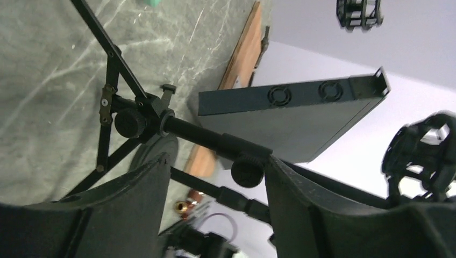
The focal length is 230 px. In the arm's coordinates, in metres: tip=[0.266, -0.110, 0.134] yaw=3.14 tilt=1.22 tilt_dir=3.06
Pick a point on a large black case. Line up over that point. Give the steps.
Large black case: at (293, 117)
Spot straight below the gripper: (122, 124)
Offset right in the image ~ 0.203 m
Offset up in the image ~ -0.180 m (measured parallel to the ground, though from here the point appears above the landing spot)
Image right, in the arm's axes = (cos(yaw), sin(yaw)) = (cos(3.14), sin(3.14)) = (-1.000, 0.002)
Image up, in the arm's axes = (-sin(yaw), cos(yaw)) = (-0.002, -1.000)
Move = offset right * image right + offset up * image up = 0.203 * (-1.000, 0.002) + (-0.180) * (-0.002, -1.000) = (-0.203, 0.180) m
Target = tip + move = (0.266, -0.110) + (-0.203, 0.180) = (0.063, 0.070) m
Distance to move = sqrt((-0.203)**2 + 0.180**2) = 0.271 m
Lined up before the move (within 0.02 m)? 0.271 >= 0.02, so no
